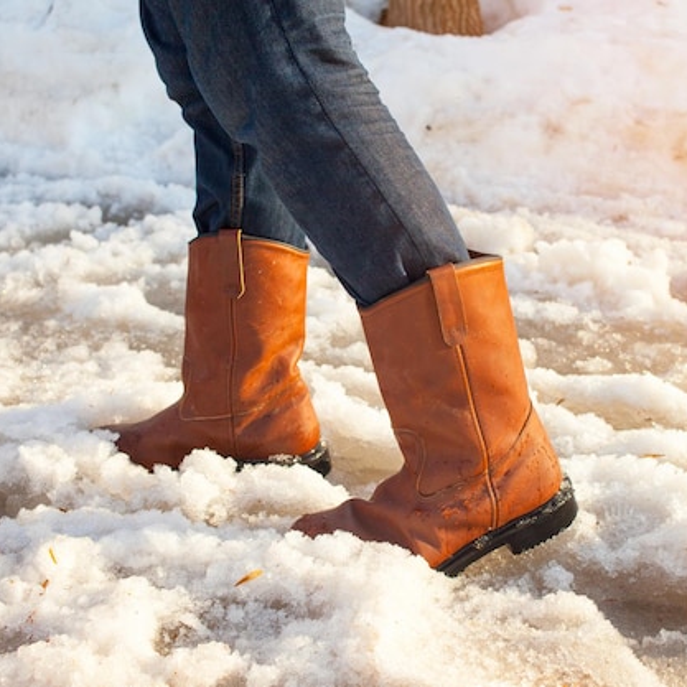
What is the depth value of the boot sole at (x=519, y=531)? 1.59 meters.
